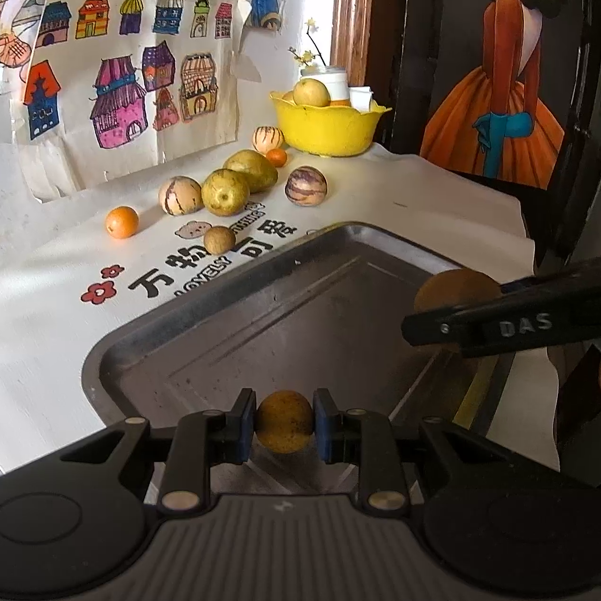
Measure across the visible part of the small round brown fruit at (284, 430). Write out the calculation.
Actual size ~ 2.6 cm
Edges: (284, 389), (284, 454)
Size in the image = 454 - 389 = 65 px
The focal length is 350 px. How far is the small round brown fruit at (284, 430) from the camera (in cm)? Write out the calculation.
Distance from the camera = focal length * actual size / size in the image = 350 * 2.6 / 65 = 14.0 cm
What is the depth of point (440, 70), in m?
0.70
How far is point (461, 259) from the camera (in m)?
0.34
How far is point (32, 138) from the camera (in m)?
0.26
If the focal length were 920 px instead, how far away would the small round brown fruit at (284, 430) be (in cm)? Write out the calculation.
Distance from the camera = focal length * actual size / size in the image = 920 * 2.6 / 65 = 36.8 cm
